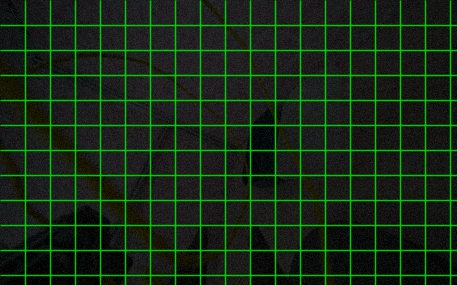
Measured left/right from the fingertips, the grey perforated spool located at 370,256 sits 163 millimetres right.
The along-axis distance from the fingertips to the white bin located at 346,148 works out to 182 millimetres.
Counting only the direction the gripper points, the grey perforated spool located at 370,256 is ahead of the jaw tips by 43 millimetres.
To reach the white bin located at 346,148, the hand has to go right.
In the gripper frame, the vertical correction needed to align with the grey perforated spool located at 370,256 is 99 millimetres down.
